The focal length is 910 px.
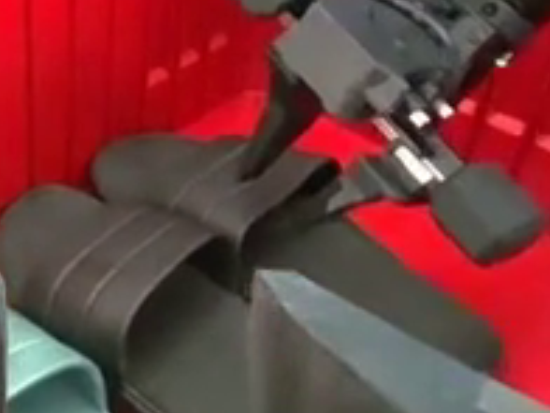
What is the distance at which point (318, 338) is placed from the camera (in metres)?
0.089

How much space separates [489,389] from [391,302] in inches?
17.48

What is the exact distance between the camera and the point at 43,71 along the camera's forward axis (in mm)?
492

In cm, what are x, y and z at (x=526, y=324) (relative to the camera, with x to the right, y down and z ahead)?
(13.5, 6.5, 56.4)

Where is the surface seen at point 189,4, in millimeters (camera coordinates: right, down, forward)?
(-55, -130, 583)

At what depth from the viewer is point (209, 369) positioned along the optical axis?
18.21 inches

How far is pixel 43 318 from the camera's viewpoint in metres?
0.454

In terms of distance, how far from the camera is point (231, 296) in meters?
0.499

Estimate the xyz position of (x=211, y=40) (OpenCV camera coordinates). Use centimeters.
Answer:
(-4.4, -11.3, 62.6)

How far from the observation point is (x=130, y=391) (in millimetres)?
443

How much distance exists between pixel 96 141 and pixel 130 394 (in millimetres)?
186

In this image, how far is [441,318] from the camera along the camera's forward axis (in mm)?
520

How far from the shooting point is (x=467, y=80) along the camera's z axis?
1.420ft

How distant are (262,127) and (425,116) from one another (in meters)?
0.086

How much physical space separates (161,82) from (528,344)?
26.5 cm

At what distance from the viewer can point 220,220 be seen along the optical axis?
1.663 feet
